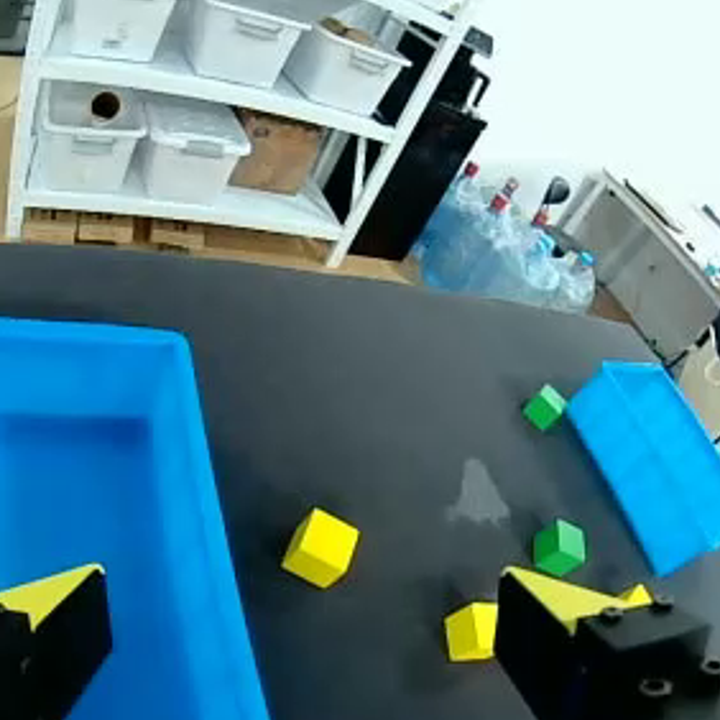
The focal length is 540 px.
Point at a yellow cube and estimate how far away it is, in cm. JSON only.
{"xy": [317, 557], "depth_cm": 28.4}
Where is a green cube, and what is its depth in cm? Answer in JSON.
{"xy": [562, 547], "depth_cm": 36.1}
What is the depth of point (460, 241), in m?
1.899
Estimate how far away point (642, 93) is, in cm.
218.3
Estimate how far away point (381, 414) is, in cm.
42.1
